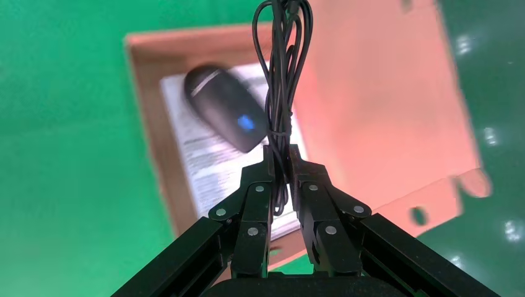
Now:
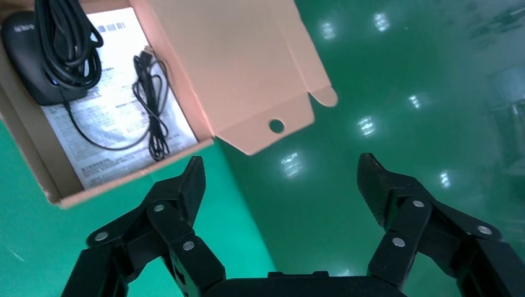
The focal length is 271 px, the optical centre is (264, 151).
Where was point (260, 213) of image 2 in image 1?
out of view
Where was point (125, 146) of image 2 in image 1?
hidden
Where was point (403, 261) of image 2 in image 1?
on the gripper
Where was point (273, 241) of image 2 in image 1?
out of view
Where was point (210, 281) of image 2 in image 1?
on the gripper
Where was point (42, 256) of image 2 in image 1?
out of view
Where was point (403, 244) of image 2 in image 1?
on the gripper
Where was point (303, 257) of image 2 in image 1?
out of view
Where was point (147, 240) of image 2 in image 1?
on the gripper
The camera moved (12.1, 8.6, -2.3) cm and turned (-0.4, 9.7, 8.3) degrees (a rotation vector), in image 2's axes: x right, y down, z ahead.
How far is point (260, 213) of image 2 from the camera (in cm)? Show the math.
In image 1: out of view, so can't triangulate
Depth by eye: about 43.8 cm
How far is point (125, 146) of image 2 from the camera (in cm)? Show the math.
In image 1: hidden, so can't triangulate
Depth by eye: about 34.9 cm
